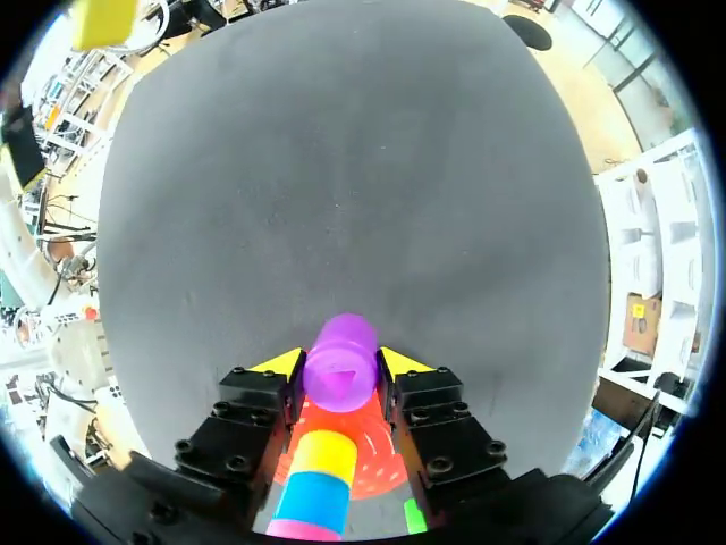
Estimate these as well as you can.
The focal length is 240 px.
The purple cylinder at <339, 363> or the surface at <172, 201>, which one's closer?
The purple cylinder at <339, 363>
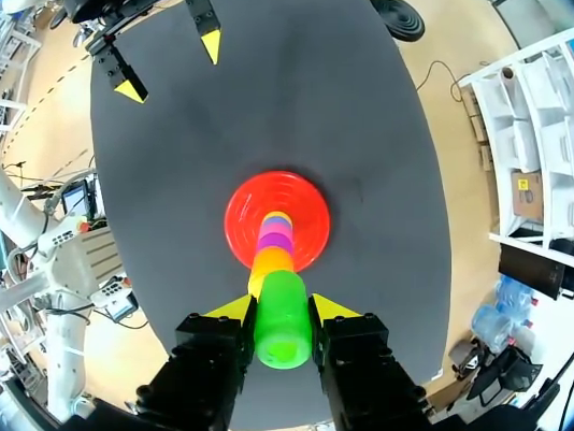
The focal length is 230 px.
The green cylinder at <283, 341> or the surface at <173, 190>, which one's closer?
The green cylinder at <283, 341>
